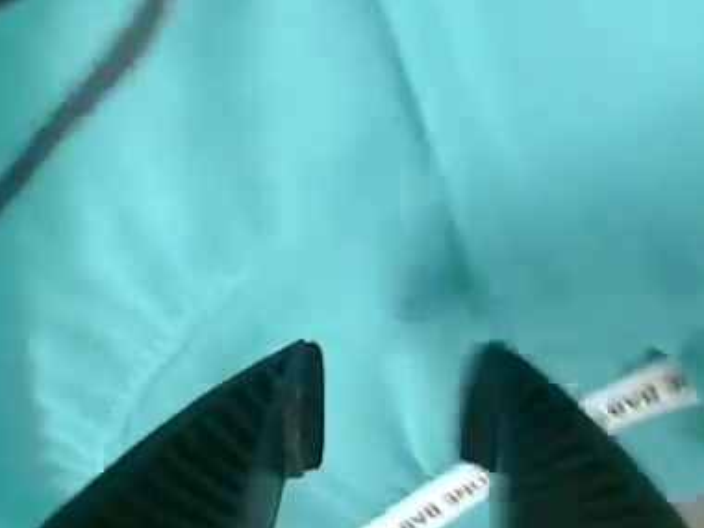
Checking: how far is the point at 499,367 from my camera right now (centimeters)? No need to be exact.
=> 12 cm
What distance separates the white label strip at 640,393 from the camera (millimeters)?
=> 153 mm
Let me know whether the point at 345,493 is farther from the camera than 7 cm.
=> yes
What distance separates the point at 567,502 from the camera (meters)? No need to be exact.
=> 0.10 m
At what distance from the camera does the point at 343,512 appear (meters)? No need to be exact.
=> 0.18 m
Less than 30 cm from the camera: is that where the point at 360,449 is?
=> yes
